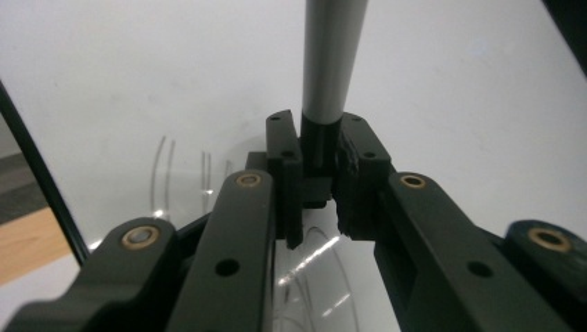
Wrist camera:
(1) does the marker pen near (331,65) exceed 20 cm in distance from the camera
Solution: no
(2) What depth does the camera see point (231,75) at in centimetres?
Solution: 11.3
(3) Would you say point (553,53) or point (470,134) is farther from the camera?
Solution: point (553,53)
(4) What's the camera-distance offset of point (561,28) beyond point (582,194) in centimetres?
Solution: 6.9
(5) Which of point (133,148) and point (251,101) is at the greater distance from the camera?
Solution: point (251,101)
